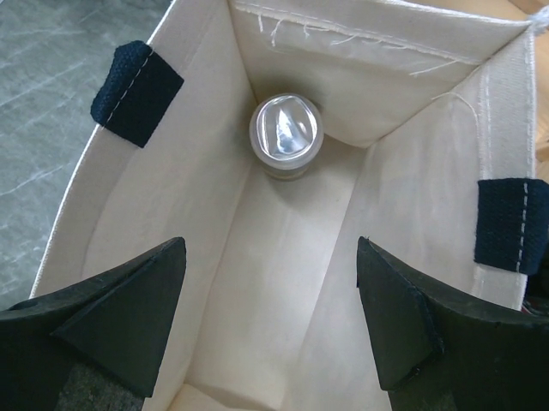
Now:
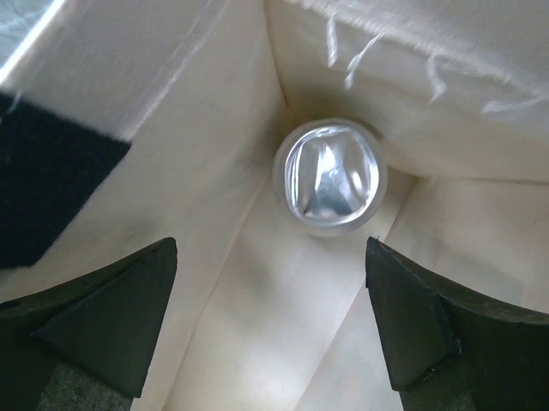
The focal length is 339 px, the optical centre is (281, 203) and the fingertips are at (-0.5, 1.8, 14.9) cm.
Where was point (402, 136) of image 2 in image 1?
[333, 102]
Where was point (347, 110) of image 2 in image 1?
[294, 90]
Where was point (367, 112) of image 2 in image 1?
[307, 89]
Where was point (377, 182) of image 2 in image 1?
[316, 129]
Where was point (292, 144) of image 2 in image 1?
[259, 111]
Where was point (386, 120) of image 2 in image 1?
[318, 91]
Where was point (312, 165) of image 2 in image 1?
[273, 121]
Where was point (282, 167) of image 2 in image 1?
[255, 128]
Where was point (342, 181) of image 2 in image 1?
[294, 129]
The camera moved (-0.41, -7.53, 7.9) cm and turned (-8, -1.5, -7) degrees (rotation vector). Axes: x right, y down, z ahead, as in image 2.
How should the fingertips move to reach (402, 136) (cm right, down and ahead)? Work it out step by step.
Same point in image 1: (333, 102)
Lens distortion: small
Corrected for the turn = (333, 102) rotated by (8, 1.5, 7) degrees = (361, 56)
Disparity in y = 56 - 136 = -80 px
Pixels from centre = 56 - 203 = -147 px
Depth = (focal length · move down - pixels from centre · move ahead) / disparity = (339 · (-7.53) - (-147) · 7.9) / (-80) = (-2552.67 - (-1161.3)) / (-80) = -1391.37 / (-80) = 17.4 cm
Right of the camera = (x - centre x) · depth / focal length = (402 - 281) · 17.4 / 339 = 6.2 cm
Down from the camera = (y - centre y) · depth / focal length = (136 - 203) · 17.4 / 339 = -3.4 cm
Offset = (right, down, depth) - fingertips = (6.2, -3.4, 17.4) - (-0.5, 1.8, 14.9) = (6.7, -5.2, 2.5) cm
Between the fingers? no
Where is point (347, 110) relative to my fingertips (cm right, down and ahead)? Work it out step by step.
Same point in image 1: (294, 90)
Lens distortion: small
Corrected for the turn = (294, 90) rotated by (8, 1.5, 7) degrees = (321, 38)
Disparity in y = 38 - 110 = -72 px
Pixels from centre = 38 - 203 = -165 px
Depth = (focal length · move down - pixels from centre · move ahead) / disparity = (339 · (-7.53) - (-165) · 7.9) / (-72) = (-2552.67 - (-1303.5)) / (-72) = -1249.17 / (-72) = 17.3 cm
Right of the camera = (x - centre x) · depth / focal length = (347 - 281) · 17.3 / 339 = 3.4 cm
Down from the camera = (y - centre y) · depth / focal length = (110 - 203) · 17.3 / 339 = -4.7 cm
Offset = (right, down, depth) - fingertips = (3.4, -4.7, 17.3) - (-0.5, 1.8, 14.9) = (3.9, -6.5, 2.4) cm
Between the fingers? no
